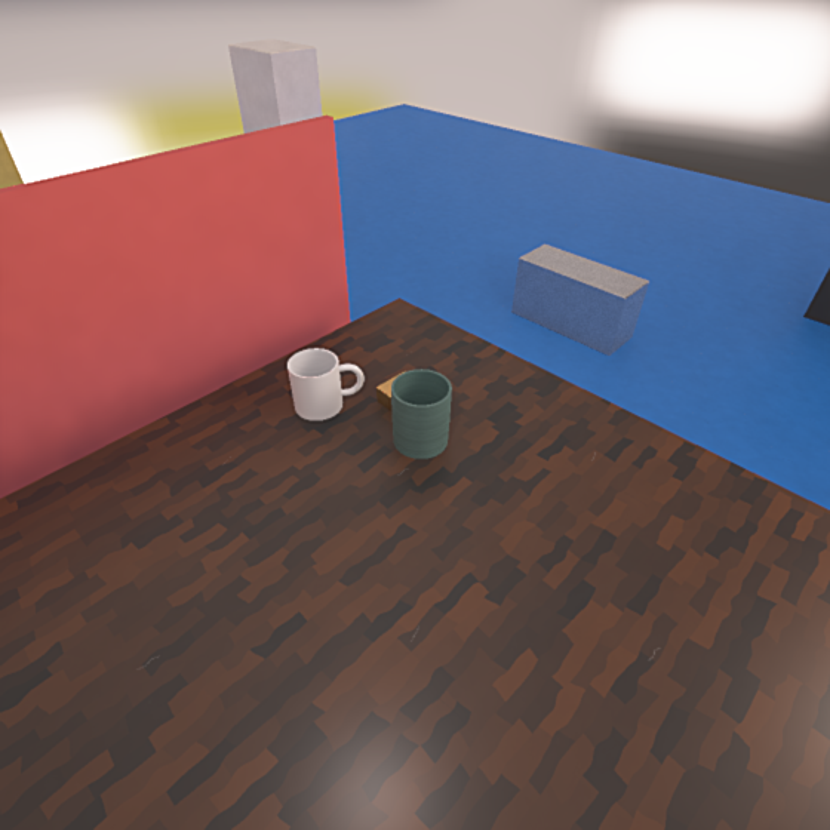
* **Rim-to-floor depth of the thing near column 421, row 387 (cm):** 9.4
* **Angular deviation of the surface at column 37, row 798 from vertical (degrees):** 90
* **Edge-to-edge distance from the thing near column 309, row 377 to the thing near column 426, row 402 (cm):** 8.5
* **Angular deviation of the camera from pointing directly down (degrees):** 49
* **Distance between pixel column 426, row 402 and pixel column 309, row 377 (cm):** 17.7
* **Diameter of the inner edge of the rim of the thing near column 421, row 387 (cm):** 7.7
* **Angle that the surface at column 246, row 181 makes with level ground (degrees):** 90
